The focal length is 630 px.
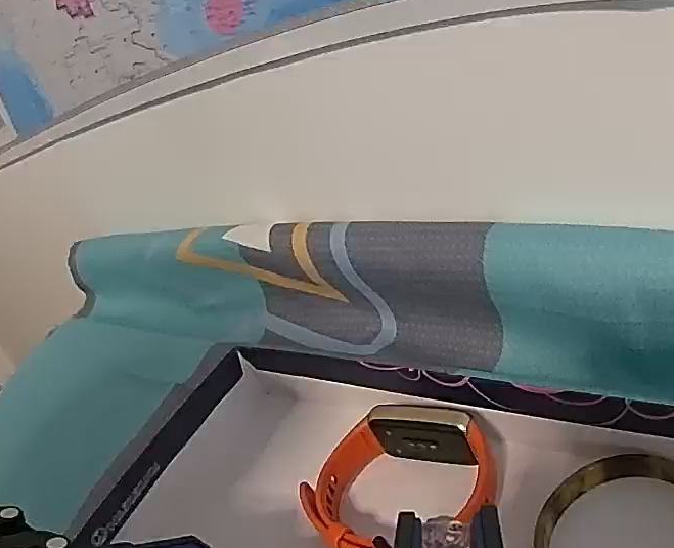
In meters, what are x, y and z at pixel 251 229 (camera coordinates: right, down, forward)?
(-0.053, -0.028, 0.384)

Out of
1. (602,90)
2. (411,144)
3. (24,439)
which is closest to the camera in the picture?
(602,90)

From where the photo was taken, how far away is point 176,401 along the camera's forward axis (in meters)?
0.335

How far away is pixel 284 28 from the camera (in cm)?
28.9

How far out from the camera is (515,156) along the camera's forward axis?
255 mm

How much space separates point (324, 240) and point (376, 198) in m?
0.038

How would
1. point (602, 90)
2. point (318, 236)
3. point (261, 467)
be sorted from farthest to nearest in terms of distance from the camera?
point (318, 236)
point (261, 467)
point (602, 90)

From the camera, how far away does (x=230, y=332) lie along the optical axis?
0.411 meters

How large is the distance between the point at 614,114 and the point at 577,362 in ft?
0.362

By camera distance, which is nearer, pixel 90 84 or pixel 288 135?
pixel 288 135

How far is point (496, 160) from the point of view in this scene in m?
0.263

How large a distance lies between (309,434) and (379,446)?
43 millimetres

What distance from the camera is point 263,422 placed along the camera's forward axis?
289 mm

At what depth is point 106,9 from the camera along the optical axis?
358 mm

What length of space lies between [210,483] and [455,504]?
0.380 ft

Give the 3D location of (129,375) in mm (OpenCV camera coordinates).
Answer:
(-141, 63, 404)

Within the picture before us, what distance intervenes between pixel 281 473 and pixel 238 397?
54 millimetres

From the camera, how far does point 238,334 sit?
404 mm

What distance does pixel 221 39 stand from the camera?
31.8 cm

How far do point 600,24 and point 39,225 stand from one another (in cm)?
62.8

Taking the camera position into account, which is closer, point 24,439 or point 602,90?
point 602,90

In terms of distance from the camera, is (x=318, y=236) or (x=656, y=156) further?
(x=318, y=236)

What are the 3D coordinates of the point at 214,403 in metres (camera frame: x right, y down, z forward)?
(-0.060, 0.060, 0.293)
